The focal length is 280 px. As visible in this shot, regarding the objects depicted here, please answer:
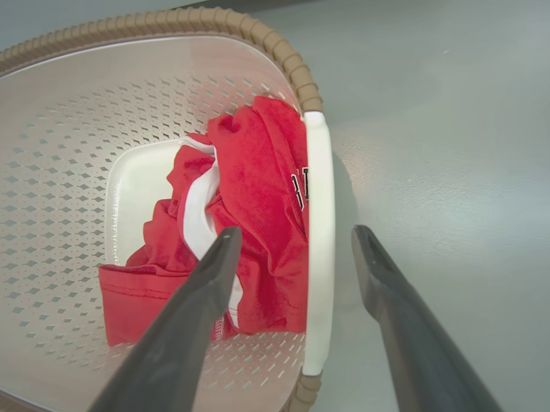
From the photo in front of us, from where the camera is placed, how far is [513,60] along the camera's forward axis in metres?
0.229

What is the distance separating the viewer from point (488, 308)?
21.6cm

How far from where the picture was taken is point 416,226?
9.65 inches

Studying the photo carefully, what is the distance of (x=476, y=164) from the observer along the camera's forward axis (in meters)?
0.232

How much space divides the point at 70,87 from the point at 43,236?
0.134 m

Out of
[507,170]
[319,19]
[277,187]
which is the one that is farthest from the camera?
[319,19]

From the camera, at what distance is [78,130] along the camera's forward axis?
10.72 inches

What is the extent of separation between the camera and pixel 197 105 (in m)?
0.259

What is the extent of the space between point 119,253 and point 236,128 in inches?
7.59

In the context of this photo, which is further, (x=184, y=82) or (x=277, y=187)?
(x=184, y=82)

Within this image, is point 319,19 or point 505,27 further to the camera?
point 319,19

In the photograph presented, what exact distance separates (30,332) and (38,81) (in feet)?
0.649

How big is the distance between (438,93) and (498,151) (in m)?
0.074

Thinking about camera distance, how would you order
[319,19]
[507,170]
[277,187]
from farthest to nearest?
[319,19]
[507,170]
[277,187]

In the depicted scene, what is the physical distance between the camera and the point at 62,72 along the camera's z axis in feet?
0.736

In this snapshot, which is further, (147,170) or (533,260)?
(147,170)

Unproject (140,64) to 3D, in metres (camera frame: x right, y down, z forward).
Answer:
(-0.099, -0.103, 0.224)

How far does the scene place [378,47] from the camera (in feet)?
0.891

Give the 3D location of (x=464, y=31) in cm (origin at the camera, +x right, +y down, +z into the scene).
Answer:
(17.1, -15.9, 24.5)

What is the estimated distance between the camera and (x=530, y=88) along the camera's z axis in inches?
8.75

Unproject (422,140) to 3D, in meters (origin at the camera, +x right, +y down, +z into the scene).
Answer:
(0.135, -0.061, 0.251)

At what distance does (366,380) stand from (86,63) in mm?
322

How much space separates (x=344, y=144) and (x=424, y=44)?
116 millimetres
